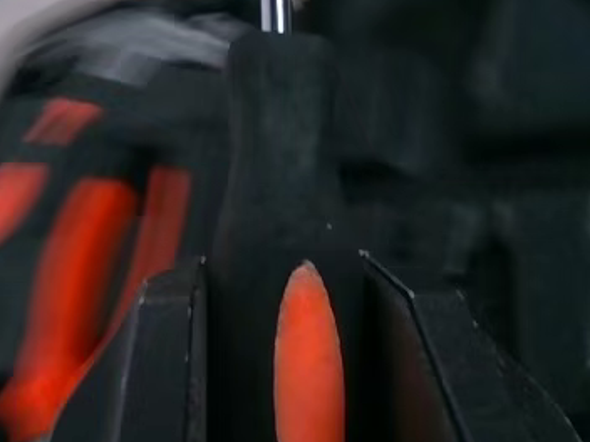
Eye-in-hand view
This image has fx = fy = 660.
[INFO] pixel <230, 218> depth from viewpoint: 0.089 m
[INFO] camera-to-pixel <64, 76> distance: 0.244 m
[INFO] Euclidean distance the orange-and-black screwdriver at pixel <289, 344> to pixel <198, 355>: 0.012 m
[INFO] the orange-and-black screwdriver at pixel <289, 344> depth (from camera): 0.077 m
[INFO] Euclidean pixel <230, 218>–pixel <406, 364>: 0.031 m
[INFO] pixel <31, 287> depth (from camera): 0.184 m
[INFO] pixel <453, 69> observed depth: 0.177 m
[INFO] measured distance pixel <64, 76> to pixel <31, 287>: 0.095 m
